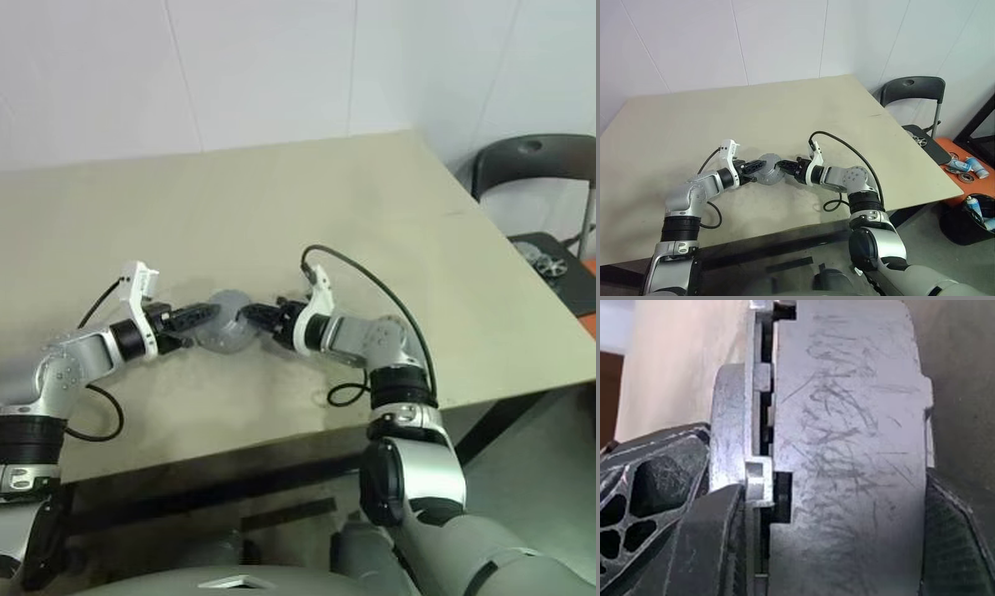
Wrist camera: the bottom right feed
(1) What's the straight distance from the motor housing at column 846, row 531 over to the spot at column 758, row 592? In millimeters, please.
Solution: 17 millimeters.
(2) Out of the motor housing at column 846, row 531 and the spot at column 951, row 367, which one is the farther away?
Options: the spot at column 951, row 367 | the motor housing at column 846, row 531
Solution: the spot at column 951, row 367
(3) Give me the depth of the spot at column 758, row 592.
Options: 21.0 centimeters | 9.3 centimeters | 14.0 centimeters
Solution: 9.3 centimeters
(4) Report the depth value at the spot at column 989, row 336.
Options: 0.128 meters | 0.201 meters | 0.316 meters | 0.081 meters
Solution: 0.128 meters
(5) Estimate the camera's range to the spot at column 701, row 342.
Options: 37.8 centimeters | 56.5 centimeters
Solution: 37.8 centimeters
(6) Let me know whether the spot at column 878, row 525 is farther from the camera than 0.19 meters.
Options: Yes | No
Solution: No
